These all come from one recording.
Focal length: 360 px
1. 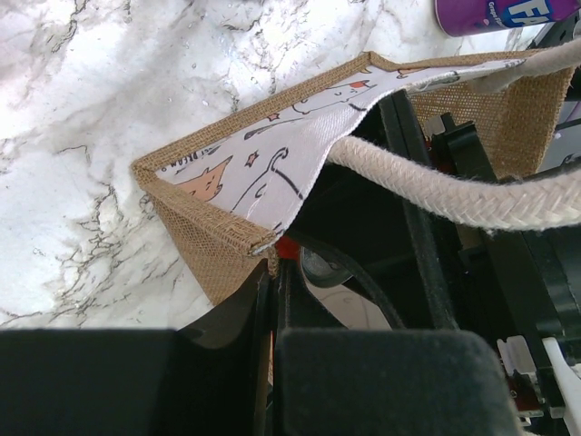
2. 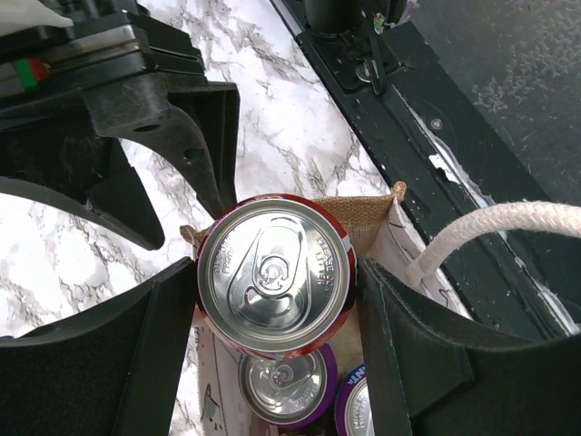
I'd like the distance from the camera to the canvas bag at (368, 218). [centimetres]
21.8
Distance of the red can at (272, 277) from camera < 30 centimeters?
Yes
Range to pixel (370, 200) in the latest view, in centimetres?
20.5
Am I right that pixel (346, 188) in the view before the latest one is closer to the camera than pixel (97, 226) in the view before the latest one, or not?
Yes
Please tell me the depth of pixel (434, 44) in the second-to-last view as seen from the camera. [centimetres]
34.5
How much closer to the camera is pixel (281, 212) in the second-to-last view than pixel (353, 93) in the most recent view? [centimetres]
27.8
